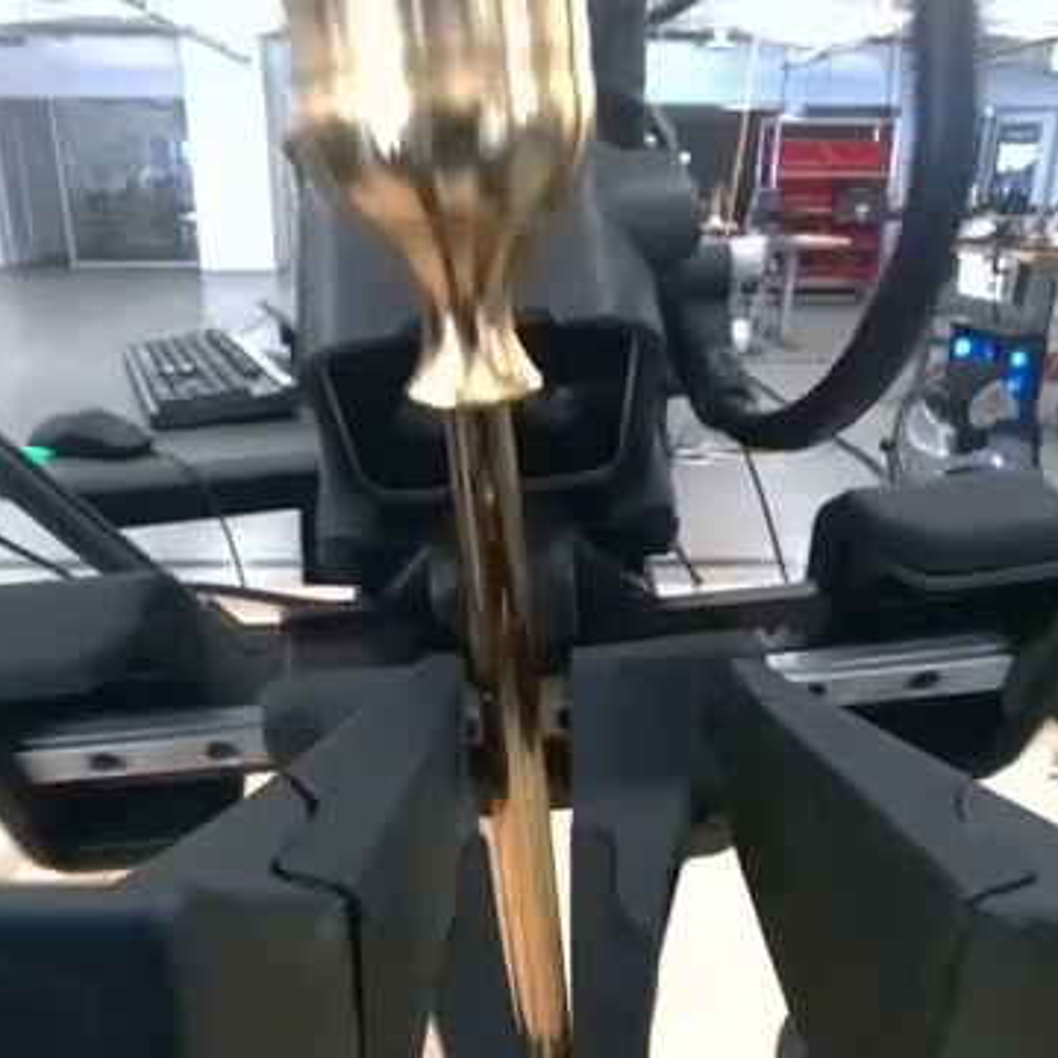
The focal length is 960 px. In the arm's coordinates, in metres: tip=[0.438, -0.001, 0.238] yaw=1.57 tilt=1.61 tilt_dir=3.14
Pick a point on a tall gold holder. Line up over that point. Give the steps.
Tall gold holder: at (439, 83)
Spot straight below the gripper: (586, 914)
Error right in the image: about -0.016 m
Error up in the image: about -0.006 m (measured parallel to the ground, though from here the point appears above the landing spot)
Image right, in the arm's axes = (cos(yaw), sin(yaw)) = (cos(1.57), sin(1.57)) = (0.001, 1.000)
Image up, in the arm's axes = (-sin(yaw), cos(yaw)) = (-1.000, 0.001)
Move = error right * image right + error up * image up = -0.016 * (0.001, 1.000) + (-0.006) * (-1.000, 0.001) = (0.006, -0.016) m
New position = tip + move = (0.438, -0.001) + (0.006, -0.016) = (0.444, -0.017) m
Distance to move = sqrt(0.006^2 + (-0.016)^2) = 0.017 m
Lined up to begin with (within 0.02 m)? 0.017 < 0.02, so yes
